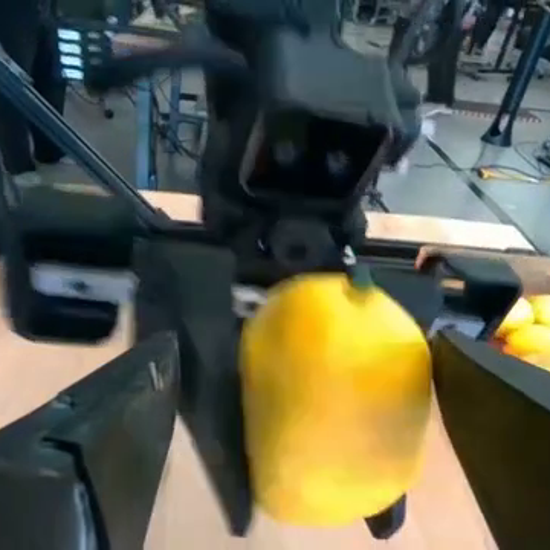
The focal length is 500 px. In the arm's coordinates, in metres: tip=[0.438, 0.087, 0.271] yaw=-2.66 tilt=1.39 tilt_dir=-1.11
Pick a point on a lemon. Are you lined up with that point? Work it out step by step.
Lemon: pixel (335, 399)
Where the gripper would land if lowered straight down: (304, 361)
Error right in the image ≈ 0.005 m
Error up in the image ≈ -0.013 m
Image right, in the arm's axes = (cos(yaw), sin(yaw)) = (cos(-2.66), sin(-2.66)) = (-0.886, -0.463)
Image up, in the arm's axes = (-sin(yaw), cos(yaw)) = (0.463, -0.886)
Move = error right · image right + error up · image up = 0.005 · (-0.886, -0.463) + (-0.013) · (0.463, -0.886) = (-0.010, 0.009) m
Target = tip + move = (0.438, 0.087) + (-0.010, 0.009) = (0.428, 0.096) m
Distance to move = √((-0.010)² + 0.009²) = 0.013 m
Lined up (within 0.02 m)? 0.013 < 0.02, so yes
